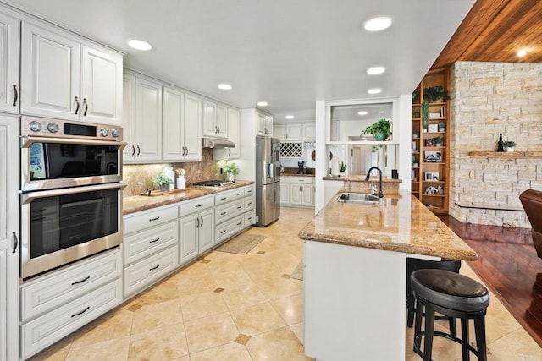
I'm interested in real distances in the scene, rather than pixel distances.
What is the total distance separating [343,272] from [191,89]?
3175 millimetres

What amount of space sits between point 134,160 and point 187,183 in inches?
55.5

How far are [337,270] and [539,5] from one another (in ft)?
14.1

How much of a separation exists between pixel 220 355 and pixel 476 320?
1551 millimetres

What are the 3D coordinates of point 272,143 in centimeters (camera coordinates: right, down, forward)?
(3, -75, 549)

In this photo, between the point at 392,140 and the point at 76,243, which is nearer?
the point at 76,243

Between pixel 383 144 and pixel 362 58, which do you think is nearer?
pixel 362 58

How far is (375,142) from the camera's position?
13.7 feet

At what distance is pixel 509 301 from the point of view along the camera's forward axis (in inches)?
99.6

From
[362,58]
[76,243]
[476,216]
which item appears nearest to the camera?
[76,243]

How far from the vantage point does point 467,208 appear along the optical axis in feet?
17.8

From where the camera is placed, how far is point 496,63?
5.43m

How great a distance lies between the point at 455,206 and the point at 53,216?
264 inches

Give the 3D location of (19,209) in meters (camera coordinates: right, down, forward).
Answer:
(-1.56, 0.18, 1.70)

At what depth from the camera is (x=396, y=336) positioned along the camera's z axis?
1.55 m

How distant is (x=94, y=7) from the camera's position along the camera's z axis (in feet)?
5.67

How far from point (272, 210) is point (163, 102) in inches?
119

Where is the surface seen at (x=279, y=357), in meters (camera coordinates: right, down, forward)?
(0.06, 1.19, 1.84)

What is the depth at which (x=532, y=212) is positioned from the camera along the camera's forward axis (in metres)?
2.95

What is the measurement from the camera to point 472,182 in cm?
564

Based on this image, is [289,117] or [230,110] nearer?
[230,110]

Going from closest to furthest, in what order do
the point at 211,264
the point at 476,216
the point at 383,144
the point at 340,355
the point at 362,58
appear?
the point at 340,355 → the point at 362,58 → the point at 211,264 → the point at 383,144 → the point at 476,216

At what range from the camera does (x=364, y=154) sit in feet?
16.9
